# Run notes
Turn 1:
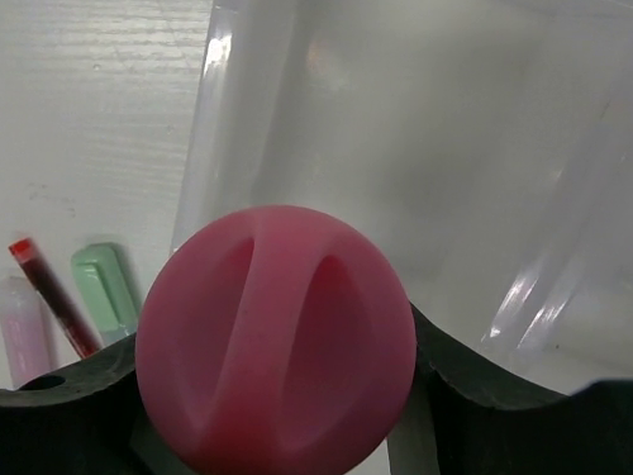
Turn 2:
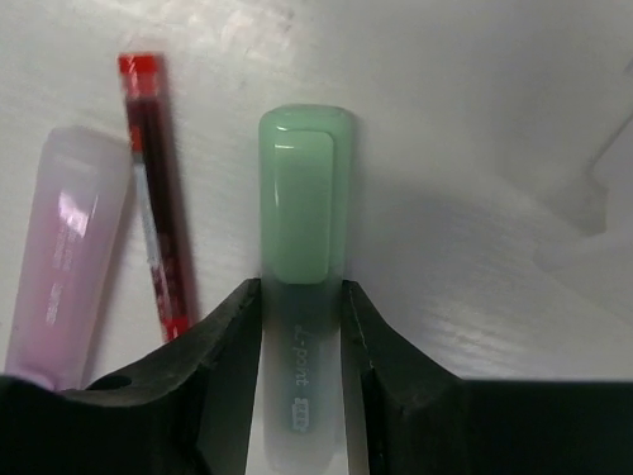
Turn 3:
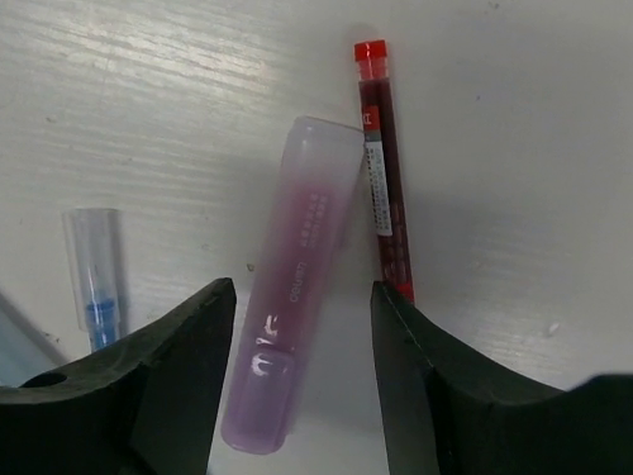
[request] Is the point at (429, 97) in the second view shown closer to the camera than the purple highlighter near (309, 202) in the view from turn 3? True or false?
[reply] True.
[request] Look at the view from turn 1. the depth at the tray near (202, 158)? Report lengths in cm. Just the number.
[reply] 24.0
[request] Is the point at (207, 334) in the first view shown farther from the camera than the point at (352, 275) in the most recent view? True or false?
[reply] False.
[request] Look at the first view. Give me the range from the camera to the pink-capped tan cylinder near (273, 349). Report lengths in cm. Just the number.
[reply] 7.2
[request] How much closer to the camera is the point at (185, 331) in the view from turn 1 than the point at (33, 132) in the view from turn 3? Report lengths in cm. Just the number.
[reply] 7.5
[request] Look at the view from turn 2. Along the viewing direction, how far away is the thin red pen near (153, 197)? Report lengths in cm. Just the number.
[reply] 13.7
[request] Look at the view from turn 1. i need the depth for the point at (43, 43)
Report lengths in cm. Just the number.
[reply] 22.7
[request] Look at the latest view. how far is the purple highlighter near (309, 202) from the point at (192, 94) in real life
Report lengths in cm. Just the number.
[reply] 4.9
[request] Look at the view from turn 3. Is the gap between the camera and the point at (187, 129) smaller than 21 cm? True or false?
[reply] True.
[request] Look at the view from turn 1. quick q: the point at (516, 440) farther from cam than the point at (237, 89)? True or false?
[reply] False.
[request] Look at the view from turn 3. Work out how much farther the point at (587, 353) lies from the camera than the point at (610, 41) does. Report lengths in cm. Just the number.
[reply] 3.1
